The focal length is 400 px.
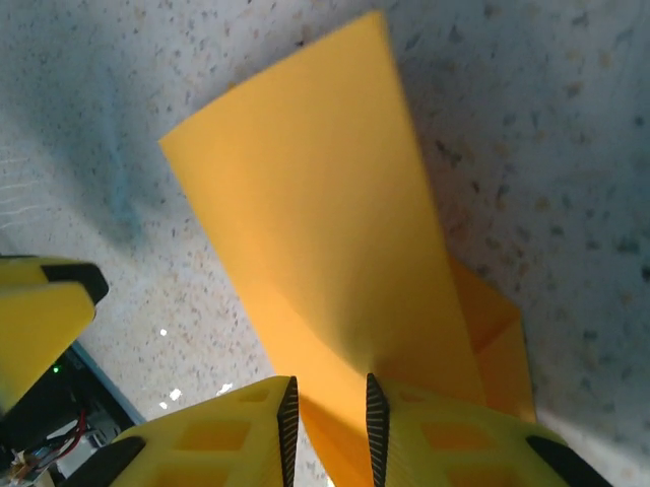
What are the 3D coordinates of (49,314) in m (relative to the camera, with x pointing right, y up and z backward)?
(-0.090, -0.022, -0.128)

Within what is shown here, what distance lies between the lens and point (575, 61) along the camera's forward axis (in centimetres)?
6.6

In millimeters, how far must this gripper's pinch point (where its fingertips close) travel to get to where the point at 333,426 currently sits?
38

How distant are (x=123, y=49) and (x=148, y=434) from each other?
14.7 cm

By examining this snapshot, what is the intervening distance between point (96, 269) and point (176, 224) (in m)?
0.043

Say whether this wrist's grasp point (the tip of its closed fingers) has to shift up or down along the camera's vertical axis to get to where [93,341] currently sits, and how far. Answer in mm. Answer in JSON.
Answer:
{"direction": "down", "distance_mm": 42}

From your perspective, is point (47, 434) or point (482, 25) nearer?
point (482, 25)

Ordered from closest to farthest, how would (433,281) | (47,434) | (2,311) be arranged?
(433,281), (2,311), (47,434)

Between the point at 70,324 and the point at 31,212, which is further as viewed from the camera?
the point at 31,212

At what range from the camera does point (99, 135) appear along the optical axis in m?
0.190

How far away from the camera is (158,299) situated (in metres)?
0.208

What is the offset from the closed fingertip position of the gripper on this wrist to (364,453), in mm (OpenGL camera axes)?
(10, -26, -24)

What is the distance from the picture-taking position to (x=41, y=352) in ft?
0.407

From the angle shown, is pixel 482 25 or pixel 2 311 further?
pixel 2 311

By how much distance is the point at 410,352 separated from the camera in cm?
8.3

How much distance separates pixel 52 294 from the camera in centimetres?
13.0

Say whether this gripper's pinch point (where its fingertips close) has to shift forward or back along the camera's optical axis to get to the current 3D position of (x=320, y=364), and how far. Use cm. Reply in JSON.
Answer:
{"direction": "forward", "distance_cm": 2.2}

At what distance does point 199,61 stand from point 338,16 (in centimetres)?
5.6

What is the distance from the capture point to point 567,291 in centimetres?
7.9

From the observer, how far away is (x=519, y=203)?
0.259 ft

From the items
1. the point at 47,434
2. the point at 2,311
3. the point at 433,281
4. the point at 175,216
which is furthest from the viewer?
the point at 47,434

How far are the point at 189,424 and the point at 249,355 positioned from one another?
101 millimetres

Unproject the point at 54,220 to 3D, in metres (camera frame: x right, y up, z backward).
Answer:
(-0.195, 0.019, -0.282)

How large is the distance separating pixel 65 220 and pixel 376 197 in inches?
10.50

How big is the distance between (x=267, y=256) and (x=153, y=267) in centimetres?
11.4

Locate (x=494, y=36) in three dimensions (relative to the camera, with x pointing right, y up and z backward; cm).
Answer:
(3.1, 3.9, -7.2)

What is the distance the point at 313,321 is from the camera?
107 millimetres
